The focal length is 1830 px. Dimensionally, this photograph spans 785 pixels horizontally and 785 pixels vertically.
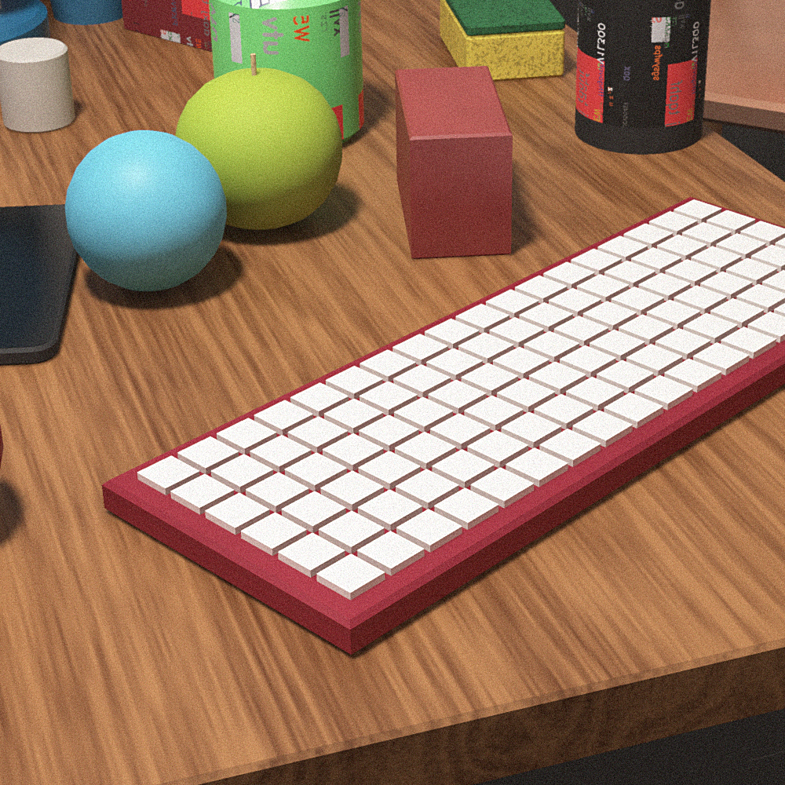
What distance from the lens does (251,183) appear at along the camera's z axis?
855mm

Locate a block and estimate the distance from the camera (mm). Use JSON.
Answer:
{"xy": [453, 162], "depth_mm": 841}

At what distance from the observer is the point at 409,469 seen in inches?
26.22

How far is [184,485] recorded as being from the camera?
2.164ft

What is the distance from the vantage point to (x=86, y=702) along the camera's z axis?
0.579 meters

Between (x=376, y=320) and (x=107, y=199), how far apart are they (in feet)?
0.422

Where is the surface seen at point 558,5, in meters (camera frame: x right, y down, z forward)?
(0.321, -0.749, 3.543)

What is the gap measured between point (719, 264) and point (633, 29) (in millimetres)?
185

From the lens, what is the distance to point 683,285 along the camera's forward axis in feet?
2.610

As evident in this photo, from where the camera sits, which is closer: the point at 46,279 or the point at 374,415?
the point at 374,415

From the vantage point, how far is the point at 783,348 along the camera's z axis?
74.9cm

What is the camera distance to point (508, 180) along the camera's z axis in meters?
0.847

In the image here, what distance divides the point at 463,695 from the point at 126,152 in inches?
13.02

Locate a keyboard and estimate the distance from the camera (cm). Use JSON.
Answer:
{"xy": [476, 426], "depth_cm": 69.2}

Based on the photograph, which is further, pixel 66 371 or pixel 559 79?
pixel 559 79

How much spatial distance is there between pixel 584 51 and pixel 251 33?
0.577 ft

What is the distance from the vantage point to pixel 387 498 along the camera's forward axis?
0.649 meters

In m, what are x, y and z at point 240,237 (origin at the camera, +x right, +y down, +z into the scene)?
(-0.074, -0.075, 0.891)

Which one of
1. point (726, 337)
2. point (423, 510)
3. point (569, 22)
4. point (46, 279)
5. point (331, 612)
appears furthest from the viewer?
point (569, 22)
